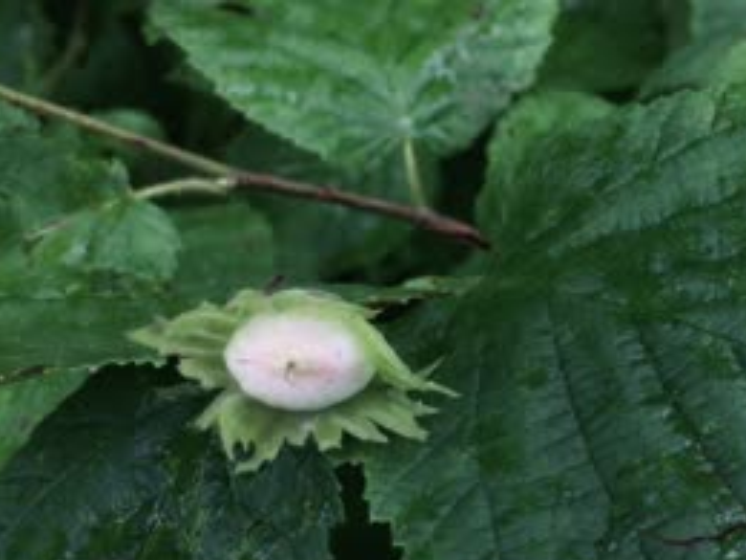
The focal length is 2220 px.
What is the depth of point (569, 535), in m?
0.22
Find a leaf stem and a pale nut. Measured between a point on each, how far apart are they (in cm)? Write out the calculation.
Leaf stem: pixel (185, 188), depth ≈ 27.1 cm
Pale nut: pixel (296, 363), depth ≈ 22.2 cm
Difference across the image ≈ 3.0 cm
Depth difference = 27.1 - 22.2 = 4.9 cm
Distance = sqrt(difference across the image^2 + depth difference^2) = sqrt(3.0^2 + 4.9^2) = 5.7 cm
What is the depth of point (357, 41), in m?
0.28
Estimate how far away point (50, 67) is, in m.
0.33
